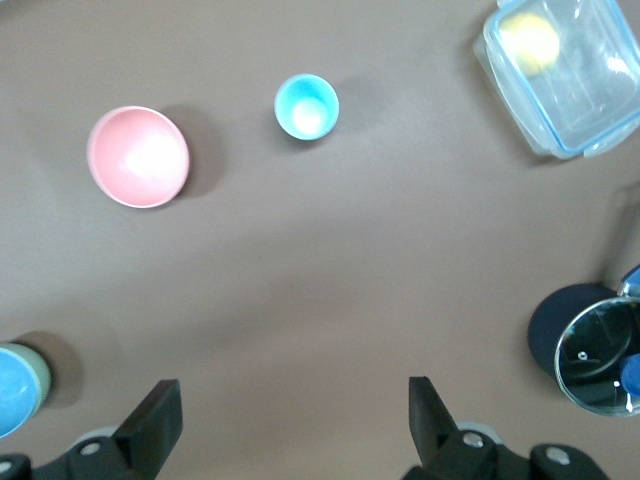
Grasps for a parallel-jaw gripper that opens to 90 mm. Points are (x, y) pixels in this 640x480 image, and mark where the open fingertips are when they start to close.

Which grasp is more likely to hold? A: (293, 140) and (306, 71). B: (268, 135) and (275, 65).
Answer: A

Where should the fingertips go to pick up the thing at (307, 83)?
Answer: [[277, 123], [338, 93]]

